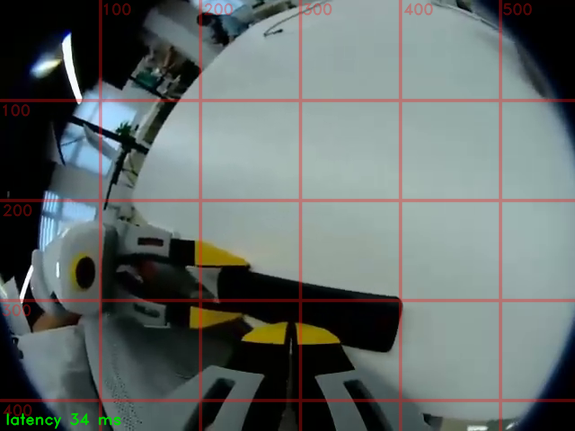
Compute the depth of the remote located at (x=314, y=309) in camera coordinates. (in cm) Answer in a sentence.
Its depth is about 12.3 centimeters.
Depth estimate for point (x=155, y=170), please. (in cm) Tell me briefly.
41.0 centimeters from the camera.
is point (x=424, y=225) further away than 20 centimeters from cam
nope
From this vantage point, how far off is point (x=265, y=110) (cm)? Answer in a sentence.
It's about 22.1 centimeters away.
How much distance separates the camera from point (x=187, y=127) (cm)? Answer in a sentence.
That's 36.7 centimeters.
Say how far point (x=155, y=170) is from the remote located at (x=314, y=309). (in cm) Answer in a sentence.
It comes to 52.7 centimeters.
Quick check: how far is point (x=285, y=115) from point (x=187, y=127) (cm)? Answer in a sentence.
I get 31.8 centimeters.
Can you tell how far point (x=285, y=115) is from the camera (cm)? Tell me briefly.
19.9 centimeters or so.
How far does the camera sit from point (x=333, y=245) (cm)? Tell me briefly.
13.9 centimeters from the camera.
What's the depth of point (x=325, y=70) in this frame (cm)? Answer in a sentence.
It's about 18.7 centimeters away.
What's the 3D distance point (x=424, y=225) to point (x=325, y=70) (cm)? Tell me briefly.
About 23.2 centimeters.
